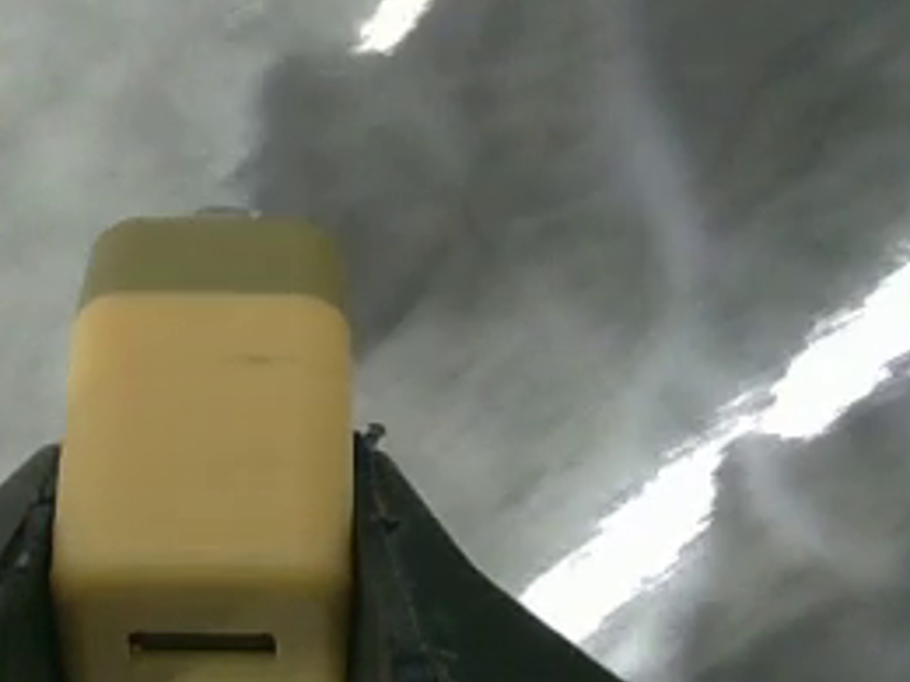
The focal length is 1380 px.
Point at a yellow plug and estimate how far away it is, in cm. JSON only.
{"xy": [201, 575], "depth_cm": 11.4}
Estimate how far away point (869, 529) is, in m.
0.156
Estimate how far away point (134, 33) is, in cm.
16.0
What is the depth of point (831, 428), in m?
0.152
